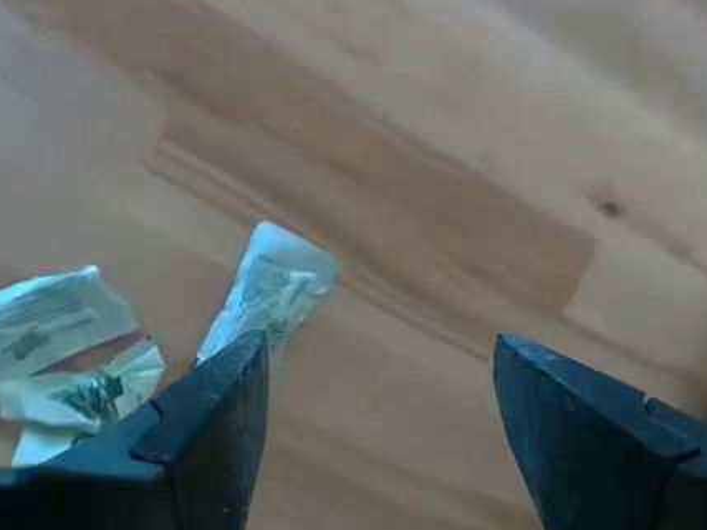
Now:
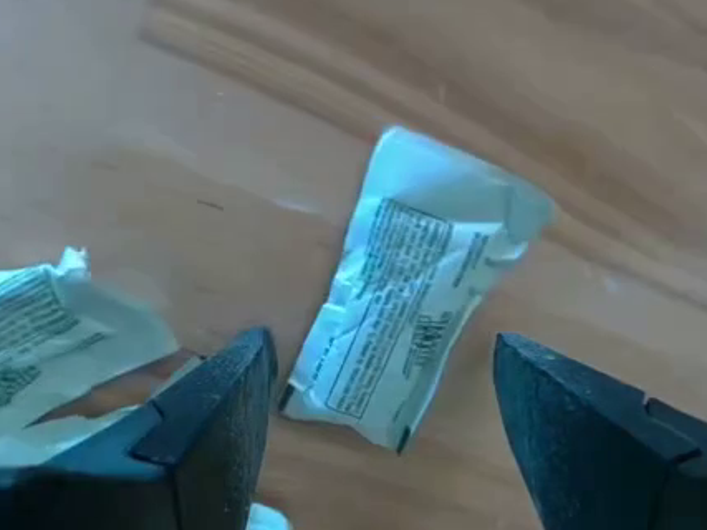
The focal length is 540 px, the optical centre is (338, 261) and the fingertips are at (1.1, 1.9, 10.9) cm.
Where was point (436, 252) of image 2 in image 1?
[281, 285]
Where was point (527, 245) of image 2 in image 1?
[328, 286]
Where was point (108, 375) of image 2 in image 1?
[88, 345]
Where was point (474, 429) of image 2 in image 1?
[300, 393]
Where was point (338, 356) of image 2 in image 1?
[225, 339]
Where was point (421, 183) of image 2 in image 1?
[276, 249]
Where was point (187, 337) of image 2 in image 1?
[141, 324]
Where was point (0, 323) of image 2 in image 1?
[38, 303]
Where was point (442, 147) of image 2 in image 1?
[289, 233]
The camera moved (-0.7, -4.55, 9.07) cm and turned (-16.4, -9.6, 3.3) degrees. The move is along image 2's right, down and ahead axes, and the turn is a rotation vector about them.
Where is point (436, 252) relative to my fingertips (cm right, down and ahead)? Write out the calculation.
Same point in image 1: (281, 285)
Lens distortion: small
Without the rotation = (281, 285) rotated by (16.4, 9.6, -3.3) degrees = (369, 128)
Parallax in y = 128 - 252 = -124 px
Pixels from centre = 128 - 261 = -133 px
Depth = (focal length * move down - pixels from centre * move ahead) / parallax = (540 * (-4.55) - (-133) * 9.07) / (-124) = (-2457 - (-1206.31)) / (-124) = -1250.69 / (-124) = 10.1 cm
Right of the camera = (x - centre x) * depth / focal length = (436 - 338) * 10.1 / 540 = 1.8 cm
Down from the camera = (y - centre y) * depth / focal length = (252 - 261) * 10.1 / 540 = -0.2 cm
From the fingertips = (right, down, depth) - fingertips = (1.8, -0.2, 10.1) - (1.1, 1.9, 10.9) = (0.7, -2.1, -0.8) cm
If I closed now, would that point be between the fingertips? no
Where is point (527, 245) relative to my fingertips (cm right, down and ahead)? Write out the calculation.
Same point in image 1: (328, 286)
Lens distortion: small
Without the rotation = (328, 286) rotated by (16.4, 9.6, -3.3) degrees = (418, 126)
Parallax in y = 126 - 245 = -119 px
Pixels from centre = 126 - 261 = -135 px
Depth = (focal length * move down - pixels from centre * move ahead) / parallax = (540 * (-4.55) - (-135) * 9.07) / (-119) = (-2457 - (-1224.45)) / (-119) = -1232.55 / (-119) = 10.4 cm
Right of the camera = (x - centre x) * depth / focal length = (527 - 338) * 10.4 / 540 = 3.6 cm
Down from the camera = (y - centre y) * depth / focal length = (245 - 261) * 10.4 / 540 = -0.3 cm
From the fingertips = (right, down, depth) - fingertips = (3.6, -0.3, 10.4) - (1.1, 1.9, 10.9) = (2.5, -2.2, -0.5) cm
If I closed now, would that point be between the fingertips? no
